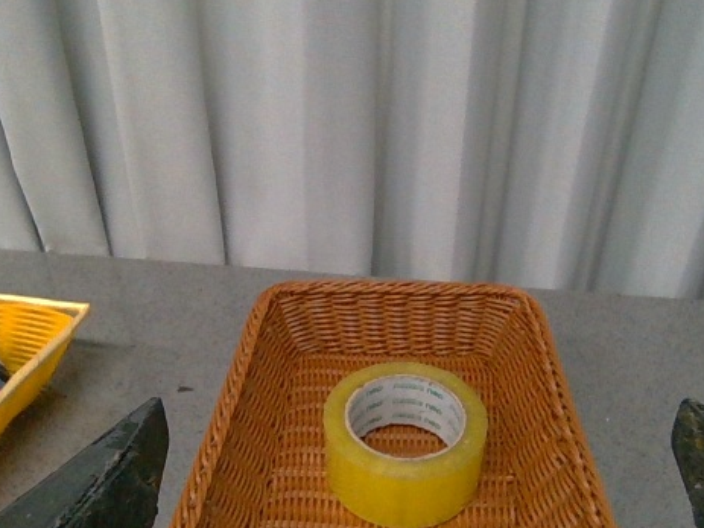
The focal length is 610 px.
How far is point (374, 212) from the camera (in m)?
0.682
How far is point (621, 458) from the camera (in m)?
0.457
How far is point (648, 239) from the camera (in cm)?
64.8
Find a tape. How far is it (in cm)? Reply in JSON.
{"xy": [396, 492], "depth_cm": 37.5}
